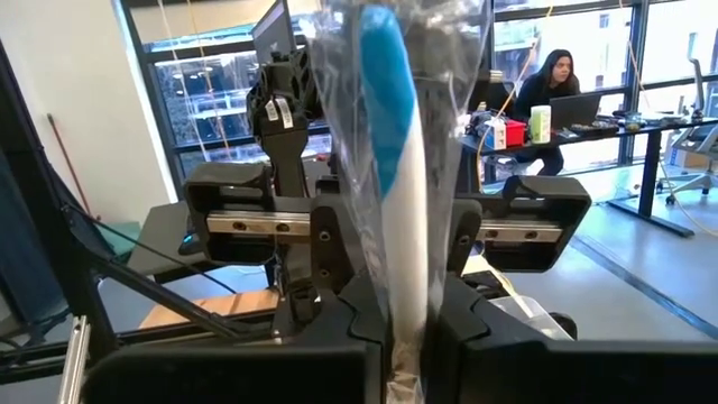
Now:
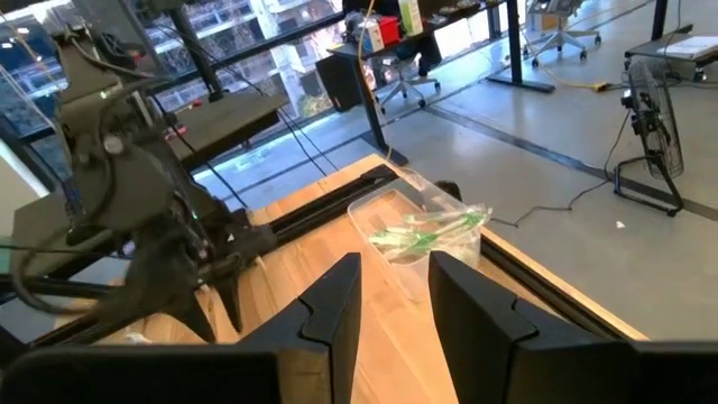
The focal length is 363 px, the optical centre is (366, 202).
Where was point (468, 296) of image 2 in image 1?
on the gripper
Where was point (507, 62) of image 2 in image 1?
[636, 191]
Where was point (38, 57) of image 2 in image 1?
[210, 89]
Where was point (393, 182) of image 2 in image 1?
[501, 298]
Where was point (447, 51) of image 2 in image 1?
[570, 165]
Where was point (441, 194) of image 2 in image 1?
[555, 328]
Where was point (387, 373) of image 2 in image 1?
out of view
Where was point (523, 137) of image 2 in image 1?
[642, 277]
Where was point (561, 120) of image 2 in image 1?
[697, 273]
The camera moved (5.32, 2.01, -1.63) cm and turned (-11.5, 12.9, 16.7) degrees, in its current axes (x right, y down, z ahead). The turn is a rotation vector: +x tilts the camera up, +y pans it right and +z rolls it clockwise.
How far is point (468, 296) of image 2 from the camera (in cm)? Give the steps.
In image 1: it moves with the camera, so can't triangulate
Estimated depth ~ 7.4 cm
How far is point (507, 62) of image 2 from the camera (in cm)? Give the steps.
In image 1: (636, 191)
Lens distortion: small
Without the rotation = (636, 191) rotated by (11.5, -12.9, -16.7) degrees = (512, 63)
Shift in x = 512 - 507 = 5 px, too small to triangulate
Estimated depth ~ 355.7 cm
